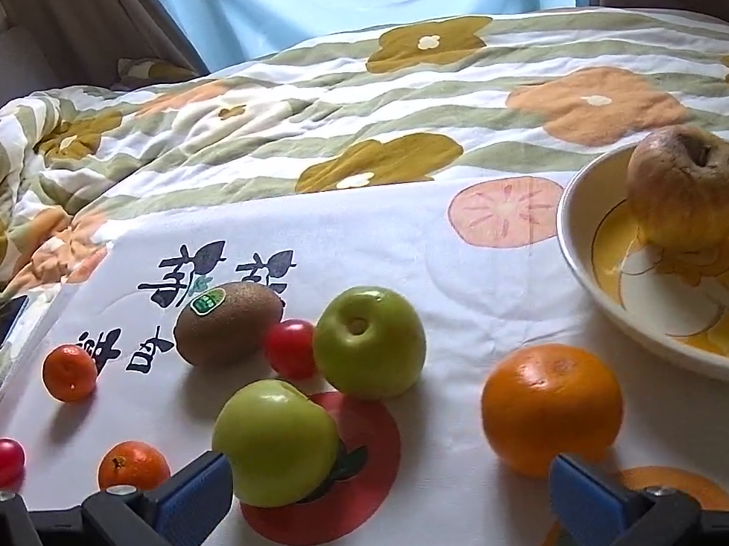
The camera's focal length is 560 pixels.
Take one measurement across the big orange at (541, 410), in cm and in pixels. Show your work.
Real span ≈ 5.7 cm
Opposite edges: (482, 428), (620, 387)
Apparent span = √((620 − 482)² + (428 − 387)²) = 144 px
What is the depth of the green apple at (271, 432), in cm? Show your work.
Real span ≈ 5.3 cm
Opposite edges: (248, 384), (304, 498)
Apparent span = √((304 − 248)² + (498 − 384)²) = 127 px
Distance = focal length × real span ÷ apparent span = 560 × 5.3 ÷ 127 = 23.4 cm
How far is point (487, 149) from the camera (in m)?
0.723
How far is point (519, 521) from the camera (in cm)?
21.0
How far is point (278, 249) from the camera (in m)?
0.378
